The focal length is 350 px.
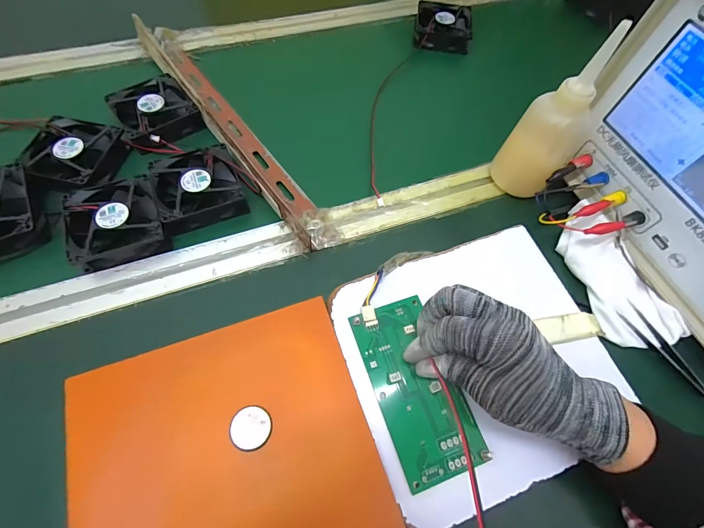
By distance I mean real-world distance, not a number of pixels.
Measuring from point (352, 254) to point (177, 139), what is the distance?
9.74 inches

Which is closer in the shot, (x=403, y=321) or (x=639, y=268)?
(x=403, y=321)

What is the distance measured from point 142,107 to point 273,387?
1.113ft

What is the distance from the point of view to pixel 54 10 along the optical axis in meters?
0.664

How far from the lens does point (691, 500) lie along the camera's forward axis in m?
0.222

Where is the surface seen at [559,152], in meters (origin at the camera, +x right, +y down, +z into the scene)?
(0.195, -0.105, 0.331)

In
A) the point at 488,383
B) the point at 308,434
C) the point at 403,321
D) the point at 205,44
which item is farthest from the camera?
the point at 205,44

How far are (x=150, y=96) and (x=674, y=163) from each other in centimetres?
51.8

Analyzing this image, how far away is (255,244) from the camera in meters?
0.347

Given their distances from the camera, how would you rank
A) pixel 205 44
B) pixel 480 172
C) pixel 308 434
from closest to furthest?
pixel 308 434 < pixel 480 172 < pixel 205 44

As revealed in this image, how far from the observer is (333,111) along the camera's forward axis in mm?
568

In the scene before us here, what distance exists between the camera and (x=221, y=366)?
0.897ft

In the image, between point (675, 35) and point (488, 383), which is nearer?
point (488, 383)

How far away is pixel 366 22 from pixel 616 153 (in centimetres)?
39.5

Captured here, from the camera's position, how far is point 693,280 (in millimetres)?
306

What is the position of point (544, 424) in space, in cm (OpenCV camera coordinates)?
(12.3, 10.3, 22.5)

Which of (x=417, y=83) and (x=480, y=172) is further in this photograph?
(x=417, y=83)

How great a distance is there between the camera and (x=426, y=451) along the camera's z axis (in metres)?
0.257

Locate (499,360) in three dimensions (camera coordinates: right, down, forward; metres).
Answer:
(0.095, 0.062, 0.227)

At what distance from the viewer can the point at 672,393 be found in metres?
0.297

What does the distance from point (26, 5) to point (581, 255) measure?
38.00 inches

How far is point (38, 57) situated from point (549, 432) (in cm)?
67.4

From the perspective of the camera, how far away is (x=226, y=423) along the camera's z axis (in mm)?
256
